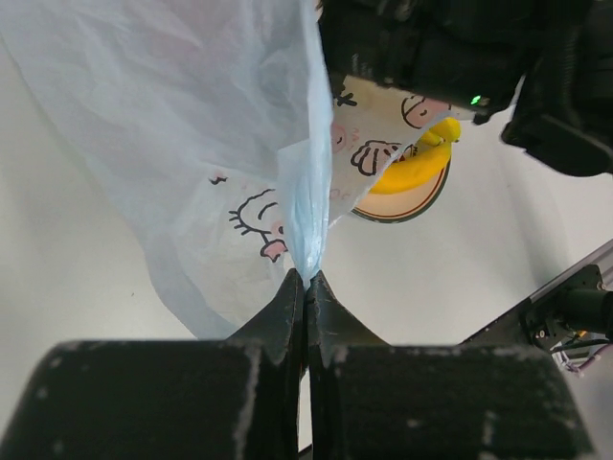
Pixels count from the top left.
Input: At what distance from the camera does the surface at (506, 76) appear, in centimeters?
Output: 20.3 cm.
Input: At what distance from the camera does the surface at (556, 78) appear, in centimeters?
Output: 18.4 cm.
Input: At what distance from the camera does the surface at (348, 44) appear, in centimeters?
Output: 22.5 cm.
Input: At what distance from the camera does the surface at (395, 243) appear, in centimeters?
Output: 43.1 cm.
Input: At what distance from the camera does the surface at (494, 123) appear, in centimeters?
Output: 52.3 cm.
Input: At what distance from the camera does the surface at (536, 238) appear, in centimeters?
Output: 54.6 cm.
